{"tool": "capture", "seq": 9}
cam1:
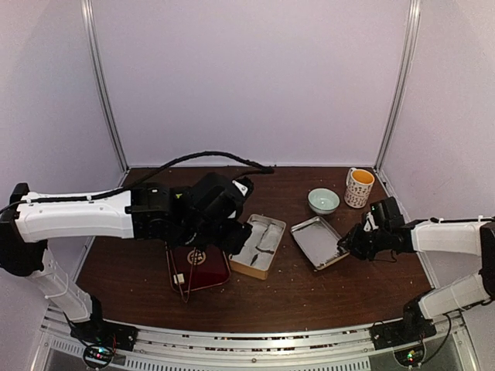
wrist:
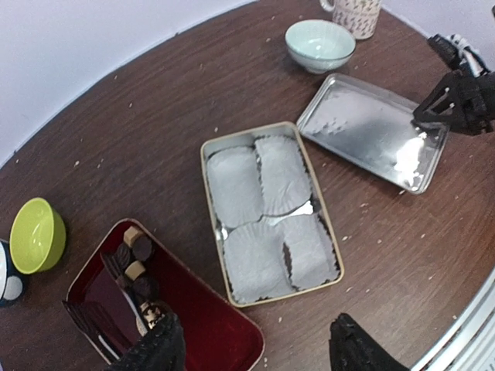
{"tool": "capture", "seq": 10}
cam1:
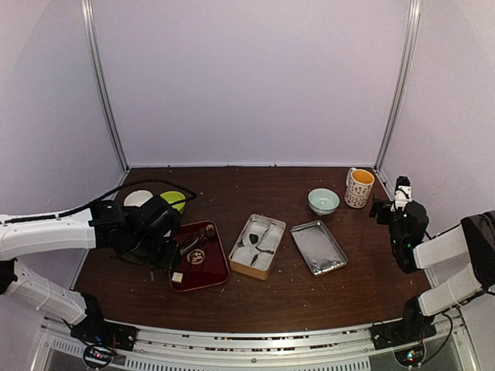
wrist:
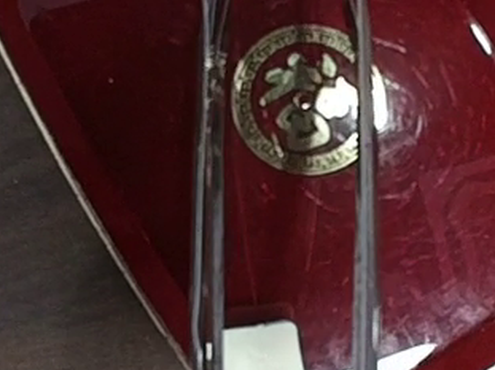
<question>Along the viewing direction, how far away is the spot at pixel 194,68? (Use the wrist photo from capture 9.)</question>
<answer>The spot at pixel 194,68 sits about 0.425 m away.</answer>
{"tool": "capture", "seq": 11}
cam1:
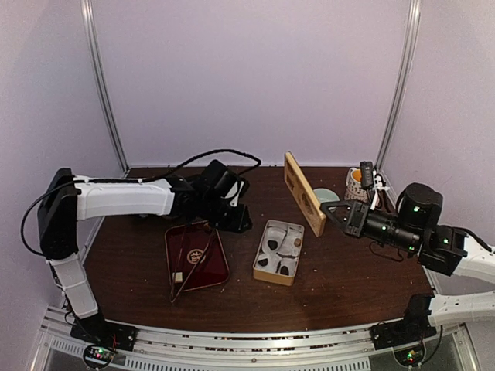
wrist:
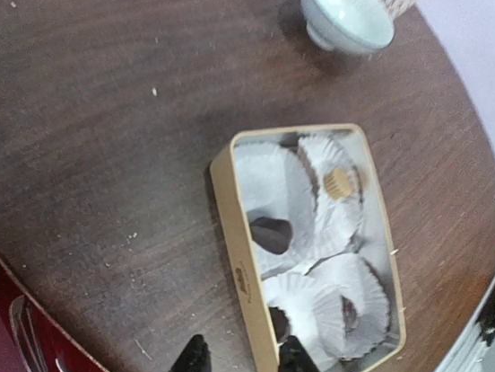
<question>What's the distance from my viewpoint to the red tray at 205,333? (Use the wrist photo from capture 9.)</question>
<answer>Close to 0.265 m.</answer>
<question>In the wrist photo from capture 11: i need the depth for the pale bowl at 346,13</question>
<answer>Estimated at 0.303 m.</answer>
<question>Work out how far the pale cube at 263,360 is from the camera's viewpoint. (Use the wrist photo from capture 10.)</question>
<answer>Roughly 0.174 m.</answer>
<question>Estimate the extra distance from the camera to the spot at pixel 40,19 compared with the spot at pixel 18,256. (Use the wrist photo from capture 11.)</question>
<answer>by 0.034 m</answer>
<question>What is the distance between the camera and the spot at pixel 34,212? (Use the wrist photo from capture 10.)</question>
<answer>Looks like 0.198 m.</answer>
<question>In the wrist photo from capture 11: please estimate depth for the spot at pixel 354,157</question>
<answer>About 0.250 m.</answer>
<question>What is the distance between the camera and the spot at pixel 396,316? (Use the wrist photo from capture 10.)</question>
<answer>It's 0.189 m away.</answer>
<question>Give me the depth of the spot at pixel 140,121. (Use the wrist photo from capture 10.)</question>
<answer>Depth: 0.194 m.</answer>
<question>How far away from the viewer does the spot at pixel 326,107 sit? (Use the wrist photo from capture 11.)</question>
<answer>Approximately 0.286 m.</answer>
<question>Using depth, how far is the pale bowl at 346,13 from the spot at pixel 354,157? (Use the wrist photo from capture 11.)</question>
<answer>Straight line: 0.186 m.</answer>
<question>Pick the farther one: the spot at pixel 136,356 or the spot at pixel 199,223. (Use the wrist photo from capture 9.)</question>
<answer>The spot at pixel 199,223 sits farther back.</answer>
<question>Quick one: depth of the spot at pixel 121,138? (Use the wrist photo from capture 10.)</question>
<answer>Somewhere near 0.194 m.</answer>
